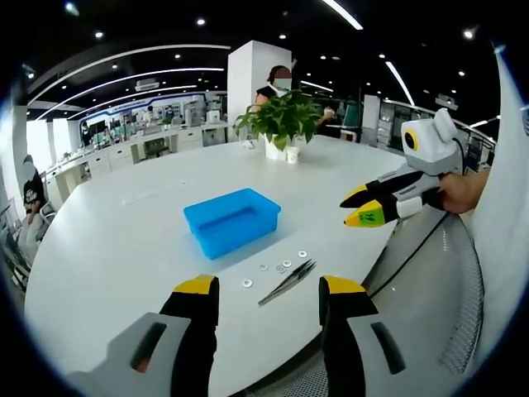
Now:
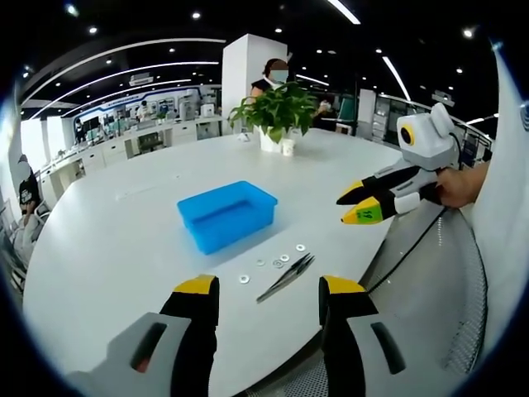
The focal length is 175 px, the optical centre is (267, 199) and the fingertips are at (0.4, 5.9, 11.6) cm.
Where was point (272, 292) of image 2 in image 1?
[274, 296]
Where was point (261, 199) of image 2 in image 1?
[265, 206]
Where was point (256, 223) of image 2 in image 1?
[260, 229]
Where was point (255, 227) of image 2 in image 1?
[259, 233]
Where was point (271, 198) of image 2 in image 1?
[275, 205]
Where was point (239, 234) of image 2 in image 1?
[243, 240]
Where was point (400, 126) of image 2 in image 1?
[404, 132]
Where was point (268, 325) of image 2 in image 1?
[269, 327]
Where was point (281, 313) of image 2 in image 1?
[282, 316]
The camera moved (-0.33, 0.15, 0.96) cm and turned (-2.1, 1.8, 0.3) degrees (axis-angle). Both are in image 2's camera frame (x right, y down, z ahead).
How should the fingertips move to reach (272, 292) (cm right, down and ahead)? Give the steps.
In image 1: (274, 296)
Lens distortion: too large to triangulate
Depth by eye ≈ 21.7 cm
Right of the camera ≈ 0.6 cm
Down from the camera ≈ 12.8 cm
Offset = (right, down, depth) - fingertips = (0.6, 12.8, 21.7) - (0.4, 5.9, 11.6) = (0.2, 6.9, 10.1) cm
Would closing now pinch that exact spot? no
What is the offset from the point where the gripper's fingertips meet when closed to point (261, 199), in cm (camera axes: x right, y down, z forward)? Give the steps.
In image 1: (265, 206)
Lens distortion: small
With the camera's turn undone = (265, 206) rotated by (2.1, -1.8, -0.3) degrees = (260, 200)
Parallax in x = 260 - 261 = -1 px, too small to triangulate
Depth by eye ≈ 36.3 cm
Right of the camera = (x - centre x) * depth / focal length = (261 - 267) * 36.3 / 175 = -1.2 cm
Down from the camera = (y - centre y) * depth / focal length = (199 - 199) * 36.3 / 175 = 0.0 cm
Offset = (right, down, depth) - fingertips = (-1.2, 0.0, 36.3) - (0.4, 5.9, 11.6) = (-1.6, -5.9, 24.7) cm
Would closing now pinch that exact spot? no
